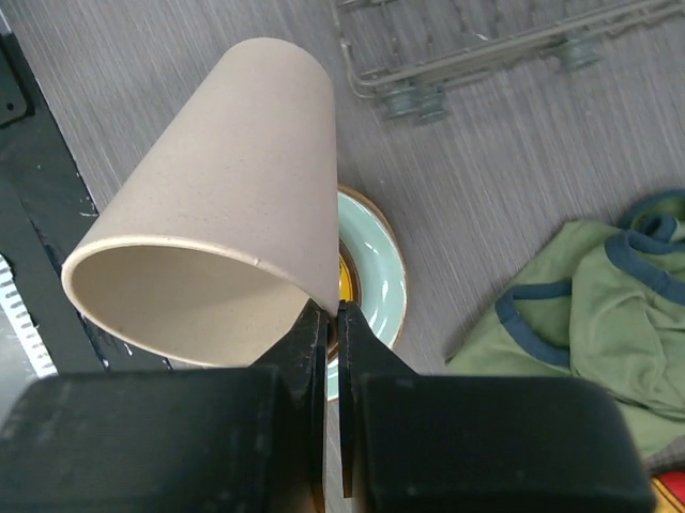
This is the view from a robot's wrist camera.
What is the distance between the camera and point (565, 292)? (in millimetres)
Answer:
367 mm
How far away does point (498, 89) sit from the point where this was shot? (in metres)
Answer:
0.355 m
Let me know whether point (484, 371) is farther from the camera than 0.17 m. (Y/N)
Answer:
Y
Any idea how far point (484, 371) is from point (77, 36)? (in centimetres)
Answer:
45.8 cm
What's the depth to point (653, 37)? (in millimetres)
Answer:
344 mm
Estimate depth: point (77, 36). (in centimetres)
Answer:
36.1 cm
